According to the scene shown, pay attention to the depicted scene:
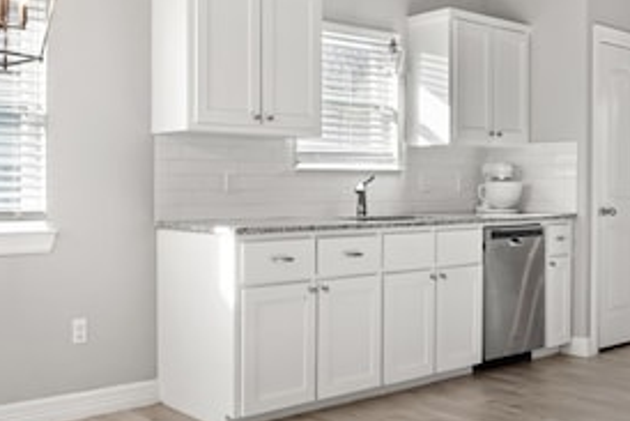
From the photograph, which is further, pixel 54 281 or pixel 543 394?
pixel 543 394

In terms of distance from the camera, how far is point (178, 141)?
13.8 feet

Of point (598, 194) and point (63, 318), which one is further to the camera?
point (598, 194)

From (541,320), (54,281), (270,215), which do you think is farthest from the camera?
(541,320)

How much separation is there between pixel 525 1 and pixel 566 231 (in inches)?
65.1

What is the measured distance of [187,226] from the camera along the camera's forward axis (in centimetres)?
396

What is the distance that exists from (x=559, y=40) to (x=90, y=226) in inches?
142

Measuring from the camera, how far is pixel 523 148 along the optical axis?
6.07 meters

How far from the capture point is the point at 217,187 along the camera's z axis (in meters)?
4.39

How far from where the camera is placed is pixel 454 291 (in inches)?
191

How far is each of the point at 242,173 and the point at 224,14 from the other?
3.04 ft

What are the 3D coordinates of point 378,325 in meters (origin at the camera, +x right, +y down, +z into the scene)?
(0.31, 0.60, 4.37)

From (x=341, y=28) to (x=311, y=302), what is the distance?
1896 millimetres

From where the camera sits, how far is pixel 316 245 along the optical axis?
4.04 m

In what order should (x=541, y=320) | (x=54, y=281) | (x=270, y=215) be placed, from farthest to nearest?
(x=541, y=320) → (x=270, y=215) → (x=54, y=281)

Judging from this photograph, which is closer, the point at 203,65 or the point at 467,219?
the point at 203,65

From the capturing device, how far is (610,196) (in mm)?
5963

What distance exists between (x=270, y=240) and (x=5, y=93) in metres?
1.42

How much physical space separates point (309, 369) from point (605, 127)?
3.04 meters

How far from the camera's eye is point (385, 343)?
4415 mm

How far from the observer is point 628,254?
6.16 meters

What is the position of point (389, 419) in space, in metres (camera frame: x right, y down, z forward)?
(0.34, 1.01, 4.05)

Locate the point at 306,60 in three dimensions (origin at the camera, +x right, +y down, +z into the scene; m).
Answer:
(-0.05, -0.81, 4.41)
